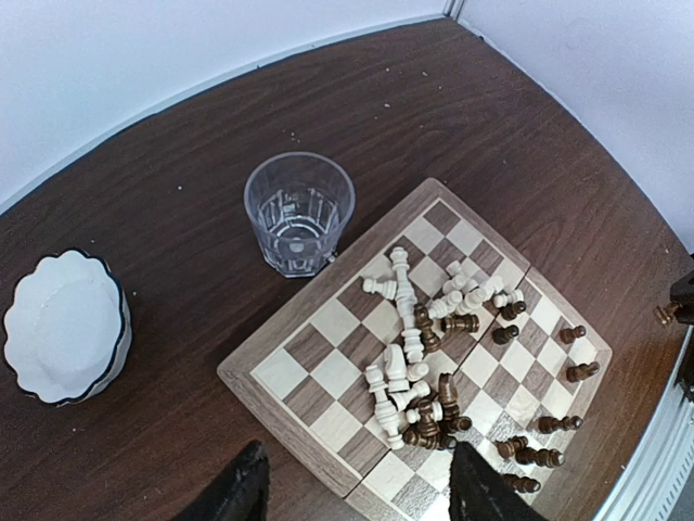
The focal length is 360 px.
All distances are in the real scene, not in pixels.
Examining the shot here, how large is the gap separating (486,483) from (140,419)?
300 mm

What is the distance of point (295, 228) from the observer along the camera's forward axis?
349 mm

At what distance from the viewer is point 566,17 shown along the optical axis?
18.61 inches

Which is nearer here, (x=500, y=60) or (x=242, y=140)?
(x=242, y=140)

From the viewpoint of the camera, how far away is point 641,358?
365 mm

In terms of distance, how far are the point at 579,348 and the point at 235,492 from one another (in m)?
0.367

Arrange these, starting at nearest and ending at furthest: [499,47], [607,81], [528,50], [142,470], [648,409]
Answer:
[142,470] < [648,409] < [607,81] < [528,50] < [499,47]

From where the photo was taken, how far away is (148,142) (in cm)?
37.1

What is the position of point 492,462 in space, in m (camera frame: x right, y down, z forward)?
(0.117, 0.165, 0.271)

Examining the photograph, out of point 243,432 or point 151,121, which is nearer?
point 243,432

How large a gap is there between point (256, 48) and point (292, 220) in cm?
30.9

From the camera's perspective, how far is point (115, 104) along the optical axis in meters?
0.364

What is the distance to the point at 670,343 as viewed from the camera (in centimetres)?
38.3

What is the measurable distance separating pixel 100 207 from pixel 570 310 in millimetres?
521

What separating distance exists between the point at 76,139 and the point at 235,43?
25.1 cm

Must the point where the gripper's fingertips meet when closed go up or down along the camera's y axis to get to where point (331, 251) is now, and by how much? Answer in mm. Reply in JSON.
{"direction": "up", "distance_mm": 70}

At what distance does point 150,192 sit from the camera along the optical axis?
1.135ft

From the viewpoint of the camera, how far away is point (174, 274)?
0.317 metres

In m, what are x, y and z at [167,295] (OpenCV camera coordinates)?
(-0.176, 0.023, 0.308)

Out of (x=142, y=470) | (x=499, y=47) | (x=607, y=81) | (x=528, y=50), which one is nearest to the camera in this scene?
(x=142, y=470)

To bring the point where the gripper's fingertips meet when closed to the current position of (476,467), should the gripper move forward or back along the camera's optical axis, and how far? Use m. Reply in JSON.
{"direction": "back", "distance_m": 0.017}

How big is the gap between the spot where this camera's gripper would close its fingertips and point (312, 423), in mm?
186

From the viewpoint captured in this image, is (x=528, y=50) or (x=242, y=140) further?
(x=528, y=50)

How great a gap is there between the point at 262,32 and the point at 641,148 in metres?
0.653

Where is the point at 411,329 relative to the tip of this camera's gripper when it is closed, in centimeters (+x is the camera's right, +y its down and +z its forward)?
(4.3, -0.6, 19.8)

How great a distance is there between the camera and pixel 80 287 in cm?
28.3

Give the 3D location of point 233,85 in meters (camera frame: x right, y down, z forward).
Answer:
(-0.165, -0.248, 0.427)
